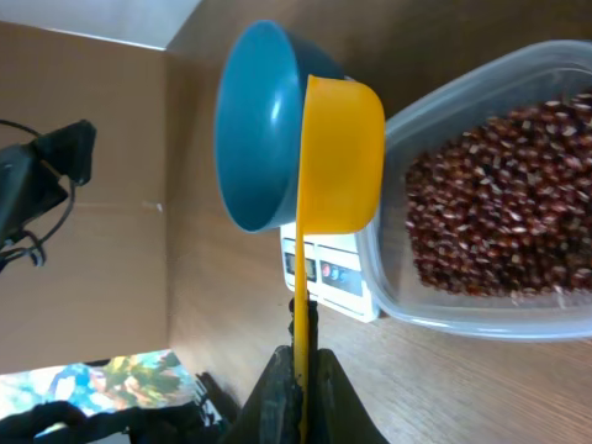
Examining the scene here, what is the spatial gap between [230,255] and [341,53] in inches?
15.55

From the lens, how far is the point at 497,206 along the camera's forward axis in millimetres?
207

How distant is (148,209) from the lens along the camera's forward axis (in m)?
1.11

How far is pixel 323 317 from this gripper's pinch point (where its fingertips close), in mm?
344

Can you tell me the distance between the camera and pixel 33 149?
42.7 cm

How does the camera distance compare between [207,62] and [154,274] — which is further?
[154,274]

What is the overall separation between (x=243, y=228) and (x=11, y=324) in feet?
3.05

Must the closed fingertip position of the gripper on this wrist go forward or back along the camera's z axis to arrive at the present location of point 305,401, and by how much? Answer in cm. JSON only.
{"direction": "back", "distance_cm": 1.8}

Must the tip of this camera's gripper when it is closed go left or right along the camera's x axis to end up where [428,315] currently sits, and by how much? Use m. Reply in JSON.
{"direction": "right", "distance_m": 0.067}

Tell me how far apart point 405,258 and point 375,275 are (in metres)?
0.03

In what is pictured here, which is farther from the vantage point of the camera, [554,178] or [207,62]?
[207,62]

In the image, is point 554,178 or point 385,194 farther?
point 385,194

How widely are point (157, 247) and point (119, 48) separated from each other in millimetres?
526

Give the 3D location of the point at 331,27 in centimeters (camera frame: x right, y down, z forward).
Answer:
(3.6, -19.8, 40.5)

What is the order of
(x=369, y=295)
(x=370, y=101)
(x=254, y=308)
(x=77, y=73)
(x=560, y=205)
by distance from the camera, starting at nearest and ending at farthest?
(x=370, y=101) < (x=560, y=205) < (x=369, y=295) < (x=254, y=308) < (x=77, y=73)

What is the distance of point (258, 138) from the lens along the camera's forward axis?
41.2 cm

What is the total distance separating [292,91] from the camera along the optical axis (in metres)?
0.39

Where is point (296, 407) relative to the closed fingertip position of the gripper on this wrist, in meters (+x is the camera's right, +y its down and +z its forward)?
(-0.003, -0.002, -0.023)

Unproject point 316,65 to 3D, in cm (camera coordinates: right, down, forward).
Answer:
(1.4, -10.7, 27.4)

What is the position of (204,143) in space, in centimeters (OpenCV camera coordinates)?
(-17.9, -15.3, 79.1)

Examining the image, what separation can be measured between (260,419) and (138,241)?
112.3 cm

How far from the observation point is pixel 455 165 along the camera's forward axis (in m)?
0.22

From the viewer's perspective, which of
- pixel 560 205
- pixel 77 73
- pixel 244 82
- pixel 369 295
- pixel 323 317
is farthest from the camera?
pixel 77 73

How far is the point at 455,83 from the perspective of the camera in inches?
7.64

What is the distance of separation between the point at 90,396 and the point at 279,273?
8.984 ft

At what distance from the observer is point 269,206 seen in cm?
38.5

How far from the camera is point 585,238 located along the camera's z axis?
173 mm
